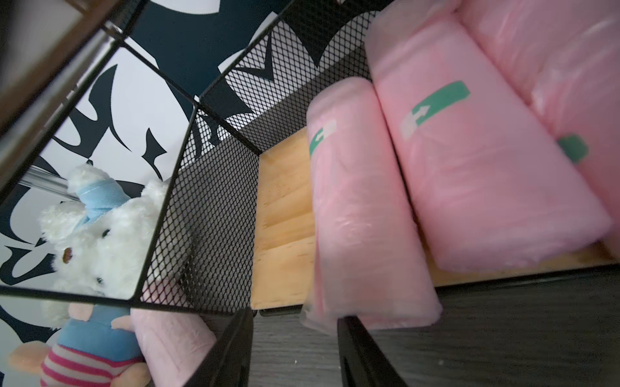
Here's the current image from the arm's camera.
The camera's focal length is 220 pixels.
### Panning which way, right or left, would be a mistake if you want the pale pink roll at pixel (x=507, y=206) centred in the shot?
Left.

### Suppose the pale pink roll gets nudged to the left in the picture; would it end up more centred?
Yes.

